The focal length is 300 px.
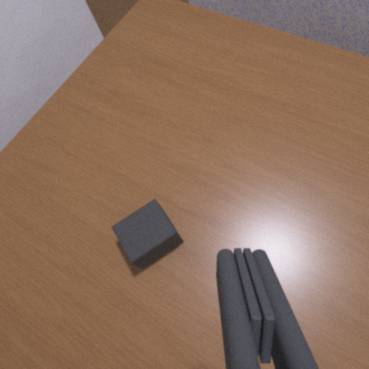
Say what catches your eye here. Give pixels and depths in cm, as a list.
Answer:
- block (147, 234): 32.3 cm

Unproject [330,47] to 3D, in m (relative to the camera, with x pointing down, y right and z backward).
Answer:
(-0.205, 0.218, -0.438)

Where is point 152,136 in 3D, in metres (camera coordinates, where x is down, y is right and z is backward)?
(-0.067, -0.046, -0.428)

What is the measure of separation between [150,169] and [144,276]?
13.9 cm

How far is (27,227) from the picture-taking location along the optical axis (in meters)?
0.405

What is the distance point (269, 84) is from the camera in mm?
430

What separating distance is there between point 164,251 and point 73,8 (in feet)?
2.130

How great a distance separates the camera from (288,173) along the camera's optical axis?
1.214 ft

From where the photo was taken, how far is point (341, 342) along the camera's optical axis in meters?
0.289

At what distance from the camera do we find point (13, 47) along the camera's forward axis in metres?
0.637

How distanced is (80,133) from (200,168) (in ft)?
0.634

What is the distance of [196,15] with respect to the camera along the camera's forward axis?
1.687 feet

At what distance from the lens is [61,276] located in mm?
369

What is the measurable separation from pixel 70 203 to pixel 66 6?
0.526 metres

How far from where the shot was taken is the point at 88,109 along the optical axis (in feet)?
1.540
